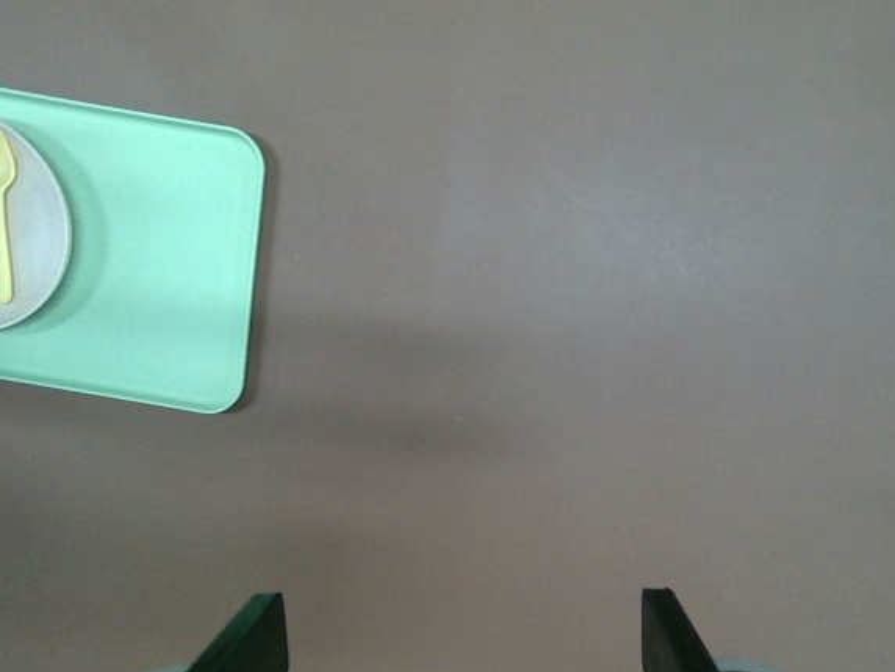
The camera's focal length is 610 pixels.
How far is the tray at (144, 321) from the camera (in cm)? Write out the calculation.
True span: about 26.6 cm
Opposite edges: (105, 395), (135, 113)
Span in the image = sqrt((135 - 105)^2 + (395 - 113)^2) = 284 px
Depth = focal length * true span / span in the image = 610 * 26.6 / 284 = 57.1 cm
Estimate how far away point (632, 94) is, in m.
0.53
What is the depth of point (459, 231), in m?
0.55
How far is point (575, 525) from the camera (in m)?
0.59
